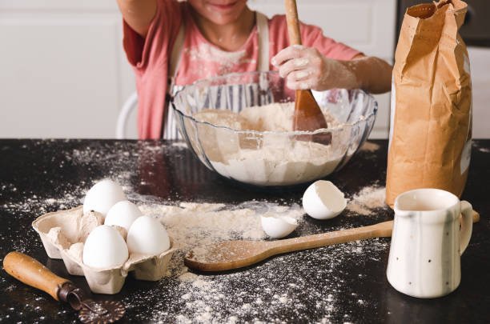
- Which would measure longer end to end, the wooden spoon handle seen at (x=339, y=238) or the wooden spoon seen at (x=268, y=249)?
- the wooden spoon
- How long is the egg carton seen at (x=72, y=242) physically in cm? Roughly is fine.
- 14cm
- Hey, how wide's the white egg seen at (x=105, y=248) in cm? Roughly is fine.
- 4cm
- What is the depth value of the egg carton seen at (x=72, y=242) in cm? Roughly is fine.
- 82cm
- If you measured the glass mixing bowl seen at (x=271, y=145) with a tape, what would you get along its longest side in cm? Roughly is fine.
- 24cm
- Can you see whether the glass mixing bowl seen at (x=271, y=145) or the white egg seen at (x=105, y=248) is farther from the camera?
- the glass mixing bowl
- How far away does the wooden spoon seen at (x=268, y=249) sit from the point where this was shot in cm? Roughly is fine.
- 83cm
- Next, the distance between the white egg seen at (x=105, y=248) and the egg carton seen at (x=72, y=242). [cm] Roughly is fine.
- 9cm
